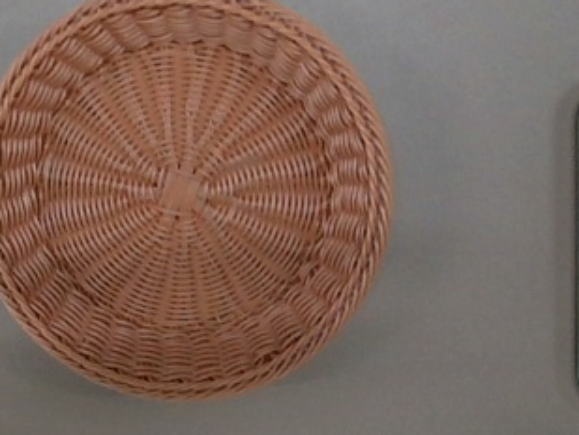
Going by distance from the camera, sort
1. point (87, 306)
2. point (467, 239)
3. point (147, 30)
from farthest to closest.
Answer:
1. point (467, 239)
2. point (87, 306)
3. point (147, 30)

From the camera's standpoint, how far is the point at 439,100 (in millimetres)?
559

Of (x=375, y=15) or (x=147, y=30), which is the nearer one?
(x=147, y=30)

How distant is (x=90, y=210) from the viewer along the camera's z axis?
0.533m

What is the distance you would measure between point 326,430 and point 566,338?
0.652ft

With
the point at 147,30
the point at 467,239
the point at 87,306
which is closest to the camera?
the point at 147,30

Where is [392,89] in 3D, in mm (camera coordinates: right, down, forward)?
(74, -95, 554)

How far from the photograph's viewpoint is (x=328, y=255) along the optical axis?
538 mm

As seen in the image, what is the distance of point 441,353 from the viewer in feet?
1.934

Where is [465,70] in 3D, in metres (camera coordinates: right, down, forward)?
(0.127, -0.108, 0.557)

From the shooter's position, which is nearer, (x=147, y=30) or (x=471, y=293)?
(x=147, y=30)

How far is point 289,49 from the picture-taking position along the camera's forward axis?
0.496 meters

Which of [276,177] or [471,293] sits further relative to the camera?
[471,293]

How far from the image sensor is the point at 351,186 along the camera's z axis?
1.723 ft

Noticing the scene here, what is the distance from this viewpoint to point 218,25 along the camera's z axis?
499 millimetres

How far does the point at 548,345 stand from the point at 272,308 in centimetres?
21.9

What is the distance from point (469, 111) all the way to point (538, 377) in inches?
8.52

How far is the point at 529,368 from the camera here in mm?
599

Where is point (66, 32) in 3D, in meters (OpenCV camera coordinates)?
(-0.149, -0.124, 0.470)

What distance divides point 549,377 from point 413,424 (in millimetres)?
112

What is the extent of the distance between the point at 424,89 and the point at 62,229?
0.289 metres

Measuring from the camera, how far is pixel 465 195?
0.572 m

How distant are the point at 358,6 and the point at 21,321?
0.334 meters
